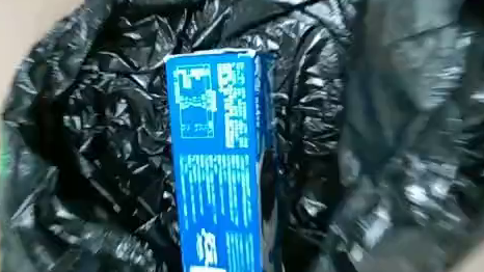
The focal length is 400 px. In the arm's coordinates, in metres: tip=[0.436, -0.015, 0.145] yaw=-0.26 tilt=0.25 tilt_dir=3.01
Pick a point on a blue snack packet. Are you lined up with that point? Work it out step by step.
Blue snack packet: at (219, 182)
Spot straight below the gripper: (256, 188)
Error right in the picture ~ -0.022 m
Error up in the picture ~ 0.001 m
Picture right, in the arm's axes = (cos(yaw), sin(yaw)) = (cos(-0.26), sin(-0.26)) = (0.966, -0.257)
Picture up, in the arm's axes = (-sin(yaw), cos(yaw)) = (0.257, 0.966)
Move = error right * picture right + error up * picture up = -0.022 * (0.966, -0.257) + 0.001 * (0.257, 0.966) = (-0.021, 0.007) m
Target = tip + move = (0.436, -0.015) + (-0.021, 0.007) = (0.415, -0.008) m
Length of the move = sqrt((-0.021)**2 + 0.007**2) = 0.022 m
Lined up (within 0.02 m)? 0.022 >= 0.02, so no
